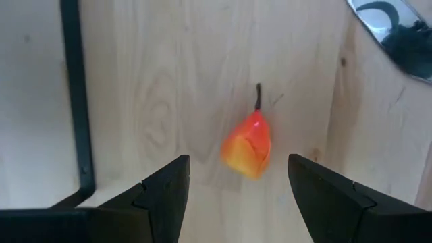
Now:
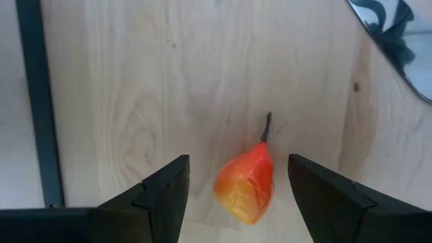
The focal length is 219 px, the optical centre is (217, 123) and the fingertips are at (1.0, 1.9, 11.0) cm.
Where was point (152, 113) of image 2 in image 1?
[167, 88]
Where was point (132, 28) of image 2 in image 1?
[152, 17]
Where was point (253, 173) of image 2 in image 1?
[252, 137]
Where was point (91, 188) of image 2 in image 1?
[115, 156]
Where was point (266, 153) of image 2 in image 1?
[262, 119]
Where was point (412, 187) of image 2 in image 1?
[396, 148]
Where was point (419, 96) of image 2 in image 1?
[401, 69]
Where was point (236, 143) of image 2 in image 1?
[238, 112]
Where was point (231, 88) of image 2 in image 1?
[235, 64]
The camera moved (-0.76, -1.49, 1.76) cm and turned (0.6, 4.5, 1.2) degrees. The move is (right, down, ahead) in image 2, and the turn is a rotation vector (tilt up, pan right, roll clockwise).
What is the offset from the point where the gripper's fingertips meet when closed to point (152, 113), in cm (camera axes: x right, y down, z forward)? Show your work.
Same point in image 1: (167, 88)
Lens distortion: small
Without the rotation = (167, 88) rotated by (-0.6, -4.5, -1.2) degrees = (148, 91)
Parallax in y = 91 - 113 = -22 px
Pixels from centre = 91 - 123 = -32 px
Depth = (focal length * move down - pixels from centre * move ahead) / parallax = (219 * (-1.49) - (-32) * 1.76) / (-22) = (-326.31 - (-56.32)) / (-22) = -269.99 / (-22) = 12.3 cm
Right of the camera = (x - centre x) * depth / focal length = (152 - 217) * 12.3 / 219 = -3.7 cm
Down from the camera = (y - centre y) * depth / focal length = (113 - 123) * 12.3 / 219 = -0.6 cm
From the fingertips = (right, down, depth) - fingertips = (-3.7, -0.6, 12.3) - (1.0, 1.9, 11.0) = (-4.7, -2.5, 1.3) cm
If I closed now, would that point be between the fingertips? no
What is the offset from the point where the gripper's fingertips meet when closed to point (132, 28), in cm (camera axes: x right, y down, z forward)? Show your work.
Same point in image 1: (152, 17)
Lens distortion: small, but the parallax is too slight for a reliable depth
Depth by eye ≈ 11.5 cm
Right of the camera = (x - centre x) * depth / focal length = (132 - 217) * 11.5 / 219 = -4.5 cm
Down from the camera = (y - centre y) * depth / focal length = (28 - 123) * 11.5 / 219 = -5.0 cm
From the fingertips = (right, down, depth) - fingertips = (-4.5, -5.0, 11.5) - (1.0, 1.9, 11.0) = (-5.5, -6.9, 0.5) cm
If I closed now, would that point be between the fingertips? no
